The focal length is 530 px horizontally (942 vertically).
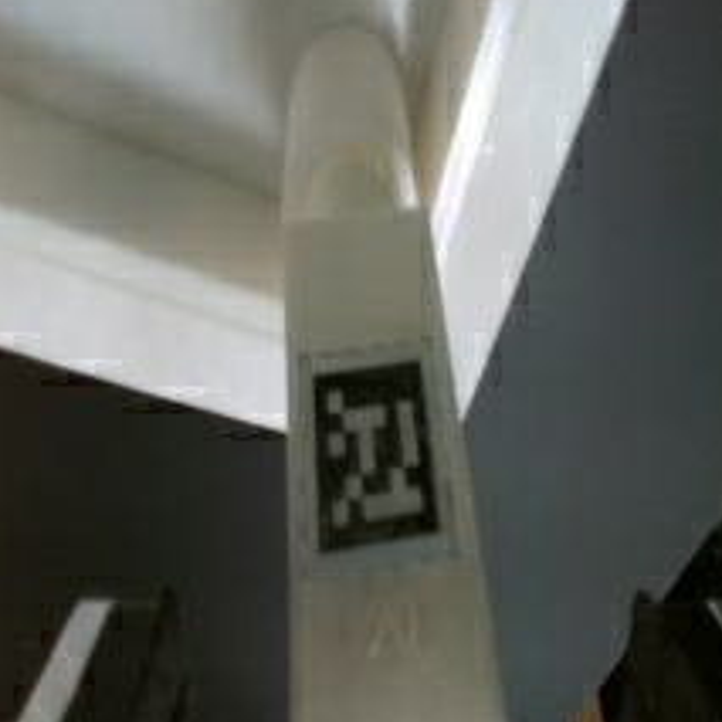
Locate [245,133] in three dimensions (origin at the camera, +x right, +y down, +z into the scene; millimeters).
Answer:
(-30, -34, 142)

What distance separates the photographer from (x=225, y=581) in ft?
0.762

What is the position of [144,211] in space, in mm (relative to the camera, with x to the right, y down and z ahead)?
(-53, -21, 133)

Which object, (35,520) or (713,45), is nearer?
(713,45)

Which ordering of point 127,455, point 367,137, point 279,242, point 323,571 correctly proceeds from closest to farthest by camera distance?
point 323,571 → point 367,137 → point 279,242 → point 127,455

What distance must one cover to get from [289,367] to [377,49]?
5.8cm

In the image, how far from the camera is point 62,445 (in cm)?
19.4

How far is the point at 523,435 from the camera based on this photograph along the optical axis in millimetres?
205

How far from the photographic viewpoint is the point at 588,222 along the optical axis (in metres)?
0.166

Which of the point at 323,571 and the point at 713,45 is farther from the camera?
the point at 713,45

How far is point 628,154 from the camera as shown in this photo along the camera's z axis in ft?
0.515

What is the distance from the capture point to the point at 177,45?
0.132m

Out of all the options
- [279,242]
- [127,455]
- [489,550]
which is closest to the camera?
[279,242]

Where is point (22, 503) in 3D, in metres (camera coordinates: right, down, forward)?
(-0.128, 0.030, 0.206)

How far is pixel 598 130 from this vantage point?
0.153 meters

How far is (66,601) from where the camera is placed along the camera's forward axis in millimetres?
232

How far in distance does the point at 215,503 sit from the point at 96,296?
90 millimetres

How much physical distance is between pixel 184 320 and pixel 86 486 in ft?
0.315

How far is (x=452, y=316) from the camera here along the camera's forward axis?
14.0 cm

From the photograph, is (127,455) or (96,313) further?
(127,455)

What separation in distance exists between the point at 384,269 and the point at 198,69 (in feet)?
0.208

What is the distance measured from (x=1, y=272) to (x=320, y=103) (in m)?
0.077

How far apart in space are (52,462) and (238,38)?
0.123m
